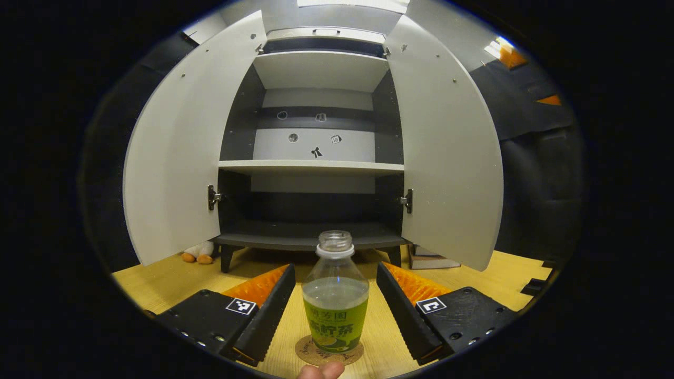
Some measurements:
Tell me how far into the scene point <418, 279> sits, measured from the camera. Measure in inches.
It's about 4.1 in away.
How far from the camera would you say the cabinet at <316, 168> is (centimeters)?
Close to 39.0 cm.
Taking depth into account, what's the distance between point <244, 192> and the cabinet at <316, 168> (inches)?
They're about 11.1 in apart.
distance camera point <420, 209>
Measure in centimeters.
Maybe 32.7 cm.
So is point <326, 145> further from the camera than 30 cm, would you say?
yes
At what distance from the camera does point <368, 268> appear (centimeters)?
45.6 cm or so.
